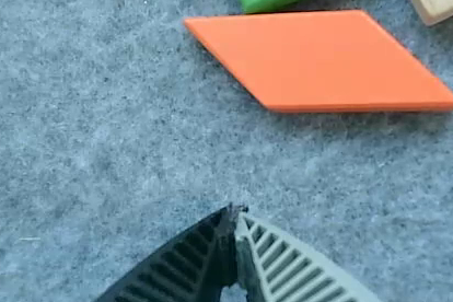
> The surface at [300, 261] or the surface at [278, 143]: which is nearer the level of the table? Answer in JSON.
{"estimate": "surface at [278, 143]"}
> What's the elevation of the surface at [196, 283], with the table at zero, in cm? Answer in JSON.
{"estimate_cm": 3.4}
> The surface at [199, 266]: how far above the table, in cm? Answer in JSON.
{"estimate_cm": 2.7}
